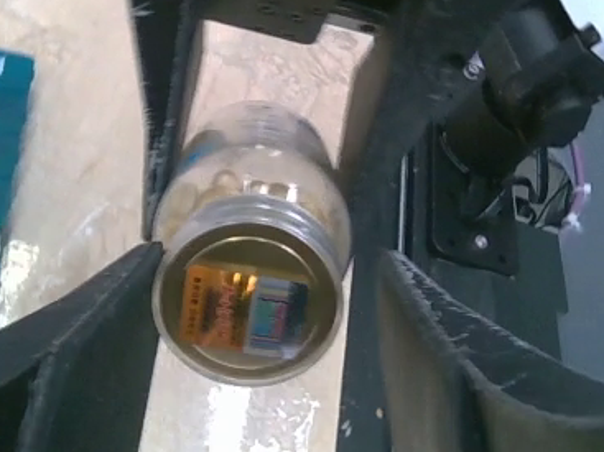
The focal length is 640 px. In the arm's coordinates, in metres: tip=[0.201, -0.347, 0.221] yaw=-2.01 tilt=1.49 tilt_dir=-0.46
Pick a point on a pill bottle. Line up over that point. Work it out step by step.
Pill bottle: pixel (252, 217)
Spot straight below the gripper: (269, 267)
Error right in the image ~ -0.010 m
Error up in the image ~ -0.002 m
Image right, in the arm's axes = (cos(yaw), sin(yaw)) = (cos(-2.01), sin(-2.01)) = (-0.425, -0.905)
Image up, in the arm's axes = (-sin(yaw), cos(yaw)) = (0.905, -0.425)
Move = error right * image right + error up * image up = -0.010 * (-0.425, -0.905) + (-0.002) * (0.905, -0.425) = (0.002, 0.010) m
Target = tip + move = (0.201, -0.347) + (0.002, 0.010) = (0.203, -0.337) m
Length of the move = sqrt(0.002**2 + 0.010**2) = 0.010 m
Lined up before moving (within 0.02 m)? 0.010 < 0.02, so yes
